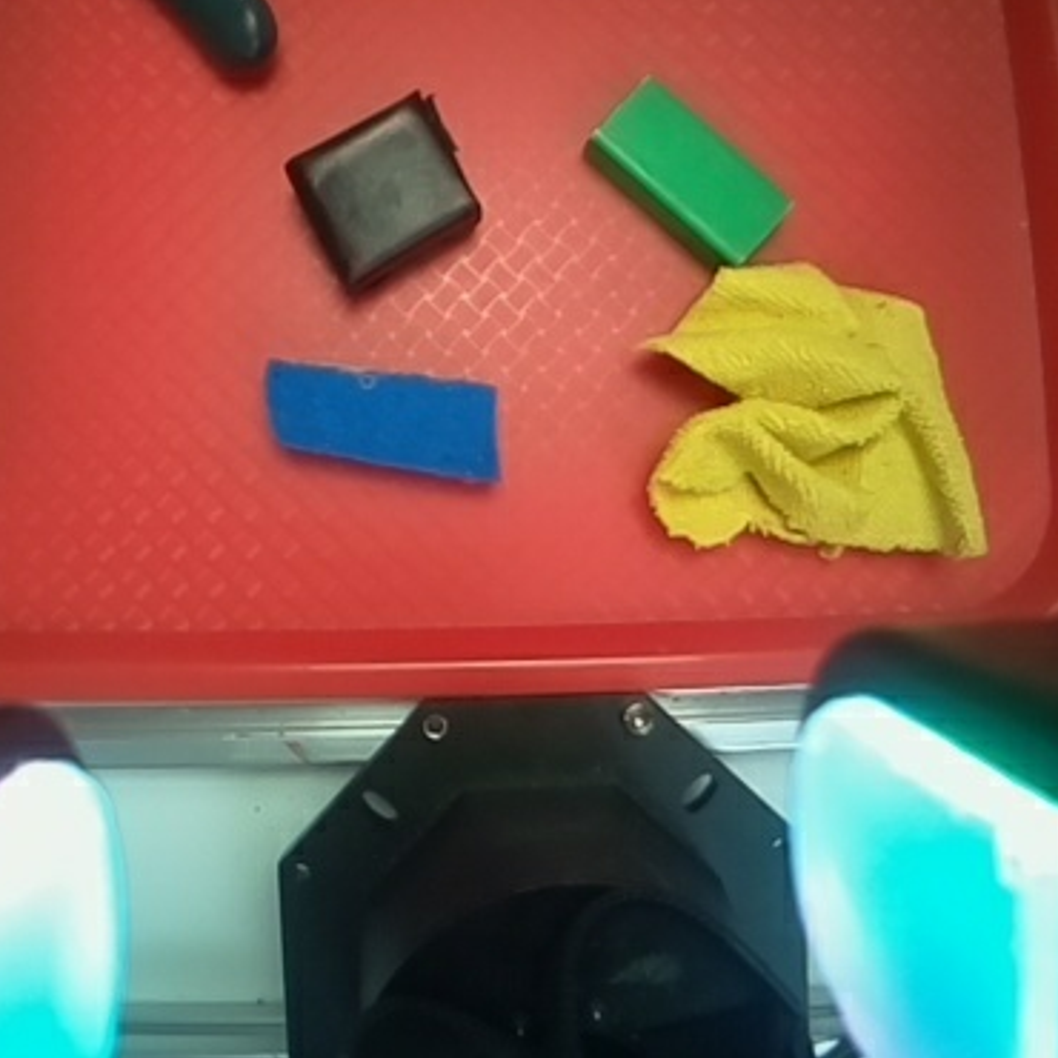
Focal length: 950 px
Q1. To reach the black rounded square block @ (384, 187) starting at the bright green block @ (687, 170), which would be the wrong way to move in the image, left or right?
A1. right

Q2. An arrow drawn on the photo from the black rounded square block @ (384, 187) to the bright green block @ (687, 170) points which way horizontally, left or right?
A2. right

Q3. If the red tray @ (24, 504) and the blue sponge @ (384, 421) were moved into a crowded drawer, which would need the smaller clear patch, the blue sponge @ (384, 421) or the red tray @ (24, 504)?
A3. the blue sponge

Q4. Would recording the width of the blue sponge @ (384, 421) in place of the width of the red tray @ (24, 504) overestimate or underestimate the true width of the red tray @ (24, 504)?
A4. underestimate

